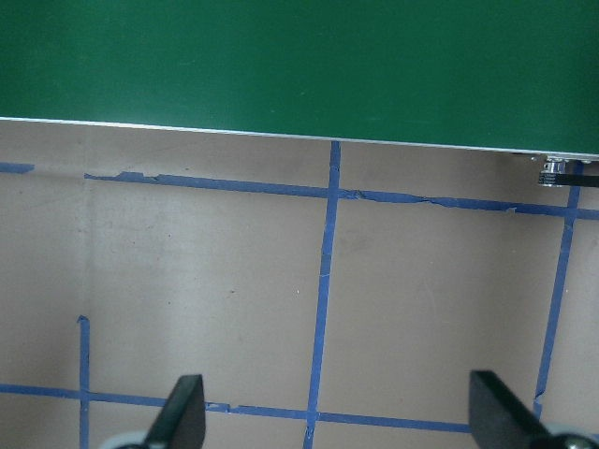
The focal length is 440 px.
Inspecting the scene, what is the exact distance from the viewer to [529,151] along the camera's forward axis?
0.354 meters

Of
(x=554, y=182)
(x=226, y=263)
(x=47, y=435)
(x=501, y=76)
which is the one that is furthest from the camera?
(x=47, y=435)

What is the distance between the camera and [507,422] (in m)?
0.117

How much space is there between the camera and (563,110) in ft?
1.152

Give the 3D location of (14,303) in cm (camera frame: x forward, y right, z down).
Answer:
(46.6, -30.9, 8.5)

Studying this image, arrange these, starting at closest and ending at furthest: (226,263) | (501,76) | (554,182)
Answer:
(501,76) → (554,182) → (226,263)

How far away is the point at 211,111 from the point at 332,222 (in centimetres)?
16.5

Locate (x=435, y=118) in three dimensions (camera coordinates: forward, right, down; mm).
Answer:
(354, 109, -86)

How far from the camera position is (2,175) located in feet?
1.459

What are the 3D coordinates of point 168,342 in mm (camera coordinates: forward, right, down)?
(470, -143, 128)

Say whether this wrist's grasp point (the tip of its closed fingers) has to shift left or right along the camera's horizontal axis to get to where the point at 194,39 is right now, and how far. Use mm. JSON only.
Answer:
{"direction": "left", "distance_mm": 99}

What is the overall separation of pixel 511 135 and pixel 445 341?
227 millimetres

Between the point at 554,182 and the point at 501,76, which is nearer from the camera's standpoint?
the point at 501,76

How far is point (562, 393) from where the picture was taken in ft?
1.541

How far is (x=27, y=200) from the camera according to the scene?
0.448 metres

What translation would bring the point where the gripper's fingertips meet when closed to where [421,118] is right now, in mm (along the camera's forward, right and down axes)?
(194, 86, -144)

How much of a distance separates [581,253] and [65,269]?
0.538 meters

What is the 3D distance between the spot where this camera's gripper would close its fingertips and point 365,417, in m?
0.359

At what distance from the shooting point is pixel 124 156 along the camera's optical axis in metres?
0.440

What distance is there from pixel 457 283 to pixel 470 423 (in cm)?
32.6

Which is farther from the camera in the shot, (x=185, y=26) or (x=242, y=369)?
(x=242, y=369)

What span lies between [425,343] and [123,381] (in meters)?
0.331

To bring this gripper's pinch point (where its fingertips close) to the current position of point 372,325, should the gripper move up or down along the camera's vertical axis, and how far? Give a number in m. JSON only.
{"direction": "down", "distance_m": 0.049}

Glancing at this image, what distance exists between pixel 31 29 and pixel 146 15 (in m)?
0.096

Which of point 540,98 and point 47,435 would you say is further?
point 47,435

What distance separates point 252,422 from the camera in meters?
0.482

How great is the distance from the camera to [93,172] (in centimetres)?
44.3
